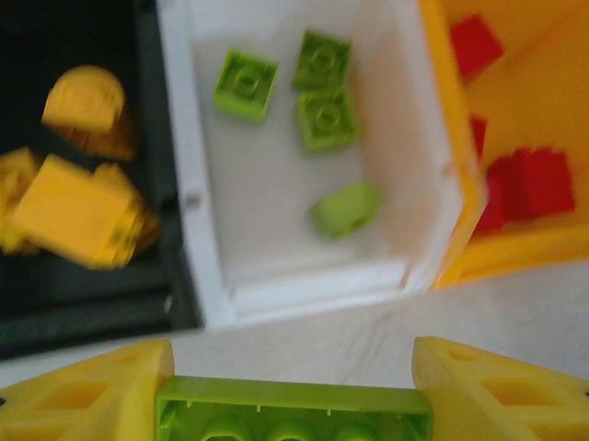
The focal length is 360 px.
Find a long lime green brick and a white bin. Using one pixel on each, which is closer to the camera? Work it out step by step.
Long lime green brick: at (293, 413), depth ≈ 8.7 cm
White bin: at (303, 289), depth ≈ 18.1 cm
Comparison: 8.7 < 18.1
Closer: long lime green brick
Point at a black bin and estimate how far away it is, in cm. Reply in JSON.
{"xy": [93, 317], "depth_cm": 16.6}
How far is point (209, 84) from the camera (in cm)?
23.0
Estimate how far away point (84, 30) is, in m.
0.20
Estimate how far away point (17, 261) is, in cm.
20.1
